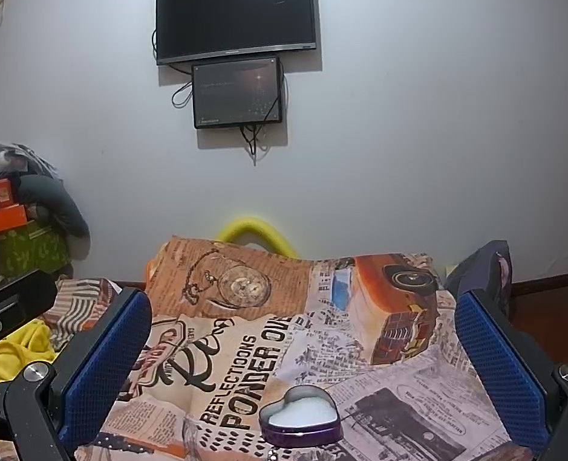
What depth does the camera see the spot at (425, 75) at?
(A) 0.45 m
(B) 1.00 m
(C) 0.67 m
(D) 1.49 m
D
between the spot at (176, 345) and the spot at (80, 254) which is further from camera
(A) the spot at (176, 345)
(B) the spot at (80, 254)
B
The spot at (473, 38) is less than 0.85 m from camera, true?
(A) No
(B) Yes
A
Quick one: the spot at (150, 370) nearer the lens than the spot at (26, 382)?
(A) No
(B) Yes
A
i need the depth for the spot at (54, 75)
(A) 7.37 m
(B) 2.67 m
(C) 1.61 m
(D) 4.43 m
C
